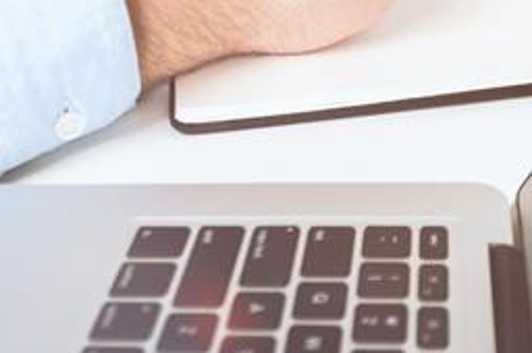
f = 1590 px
the depth at the keyboard key located at <210, 266>? -> 600 mm
Judging from the image, how far is the keyboard key located at <210, 266> from the white notebook located at <433, 30>? -> 212 mm
